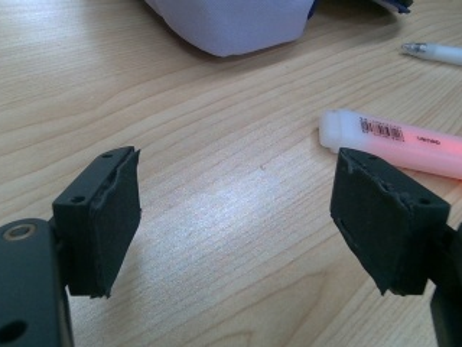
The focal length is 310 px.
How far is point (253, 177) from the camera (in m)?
0.15
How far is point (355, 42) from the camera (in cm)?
23.3
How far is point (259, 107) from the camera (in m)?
0.17
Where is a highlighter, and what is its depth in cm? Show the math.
Pixel: (430, 151)
Edges: (417, 169), (426, 130)
Apparent size = √((426 − 417)² + (169 − 130)²) = 40 px
Physical size ≈ 2.2 cm
Distance from the camera = focal length × physical size ÷ apparent size = 310 × 2.2 ÷ 40 = 17.1 cm
